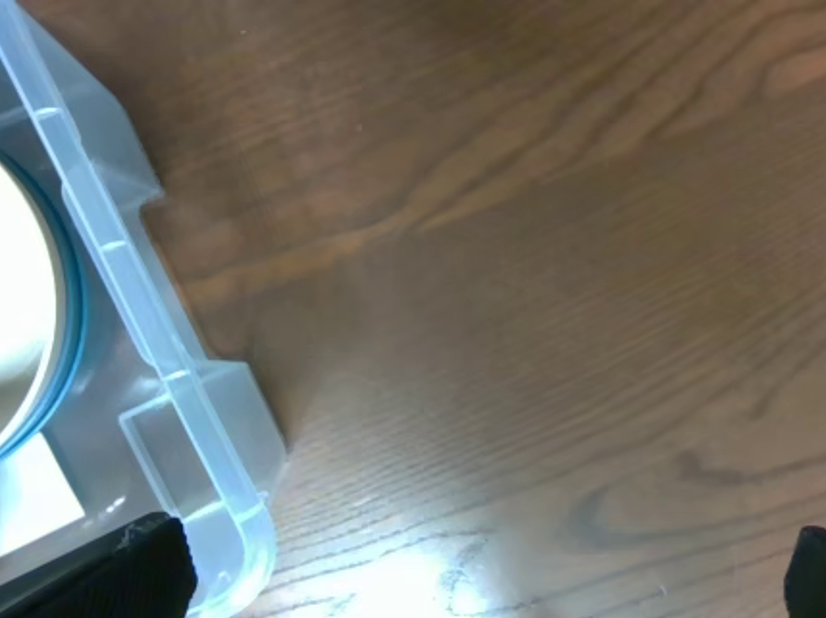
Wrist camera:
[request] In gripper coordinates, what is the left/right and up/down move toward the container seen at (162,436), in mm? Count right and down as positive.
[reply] -177, 118
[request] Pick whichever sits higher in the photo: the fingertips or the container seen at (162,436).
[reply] the container seen at (162,436)
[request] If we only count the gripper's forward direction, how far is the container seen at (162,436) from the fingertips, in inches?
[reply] 8.6
